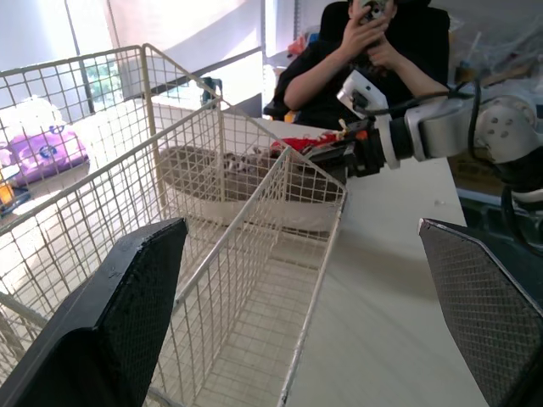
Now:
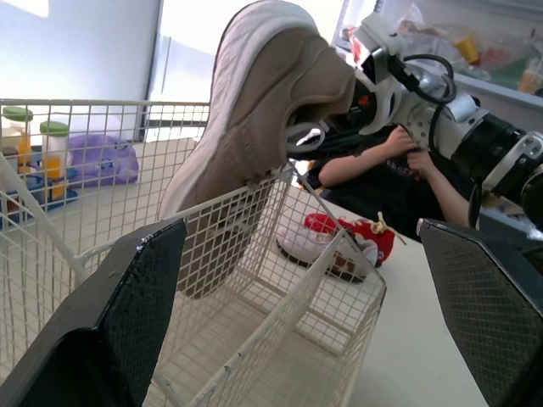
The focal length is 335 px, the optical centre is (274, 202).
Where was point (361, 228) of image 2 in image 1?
[327, 141]
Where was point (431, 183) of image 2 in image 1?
[399, 73]
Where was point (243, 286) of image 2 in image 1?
[217, 230]
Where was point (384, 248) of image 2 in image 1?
hidden
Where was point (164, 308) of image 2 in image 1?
on the gripper
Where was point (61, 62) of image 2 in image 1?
out of view
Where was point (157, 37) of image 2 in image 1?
out of view
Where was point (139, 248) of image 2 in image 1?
on the gripper
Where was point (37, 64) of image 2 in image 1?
out of view
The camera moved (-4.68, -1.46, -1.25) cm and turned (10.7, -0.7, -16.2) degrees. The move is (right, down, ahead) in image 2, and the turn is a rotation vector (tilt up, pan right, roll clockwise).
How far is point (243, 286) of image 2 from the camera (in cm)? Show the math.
Match in image 1: (217, 230)
Lens distortion: small
With the camera's turn undone = (217, 230) rotated by (-10.7, 0.7, 16.2) degrees = (205, 277)
Parallax in x = 205 - 243 = -38 px
Pixels from centre = 205 - 274 = -69 px
Depth = (focal length * move right - pixels from centre * move ahead) / parallax = (335 * (-4.68) - (-69) * (-1.25)) / (-38) = (-1567.8 - 86.25) / (-38) = -1654.05 / (-38) = 43.5 cm
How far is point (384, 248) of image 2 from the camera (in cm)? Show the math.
Match in image 1: hidden, so can't triangulate
Depth ~ 59.0 cm
